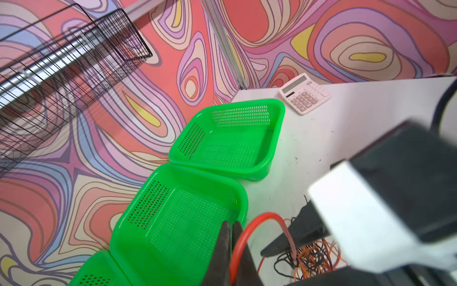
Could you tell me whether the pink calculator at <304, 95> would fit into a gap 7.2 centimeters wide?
No
